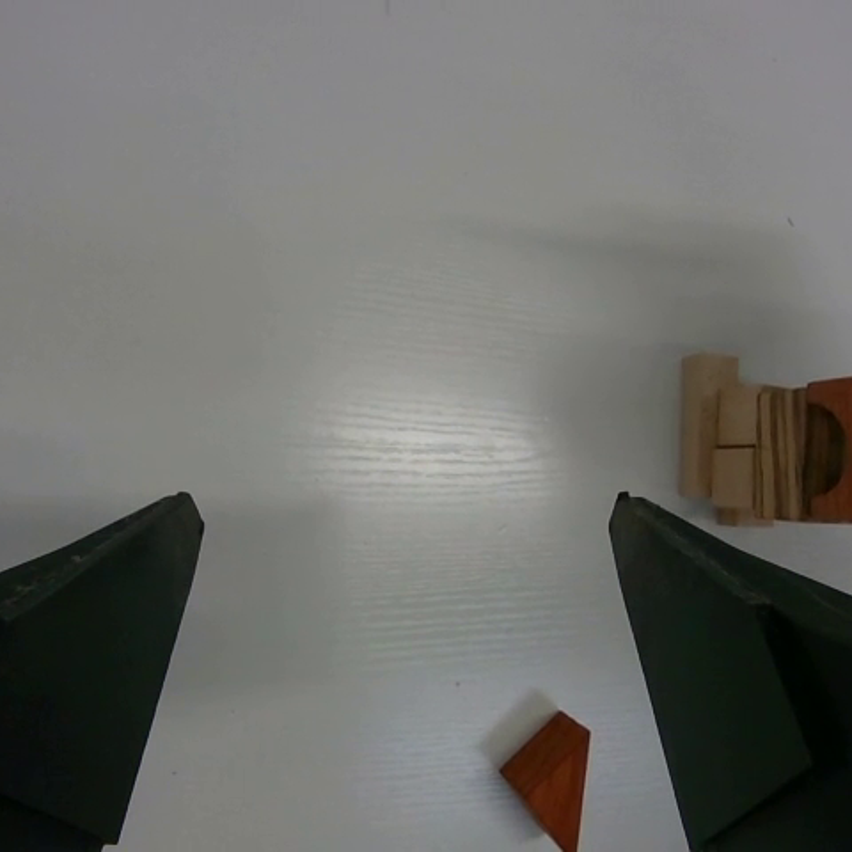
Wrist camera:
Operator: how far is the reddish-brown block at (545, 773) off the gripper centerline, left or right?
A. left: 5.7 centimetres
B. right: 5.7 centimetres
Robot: B. right: 5.7 centimetres
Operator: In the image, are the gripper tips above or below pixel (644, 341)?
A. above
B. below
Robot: B. below
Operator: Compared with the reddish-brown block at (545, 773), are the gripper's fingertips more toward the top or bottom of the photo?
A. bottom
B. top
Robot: B. top
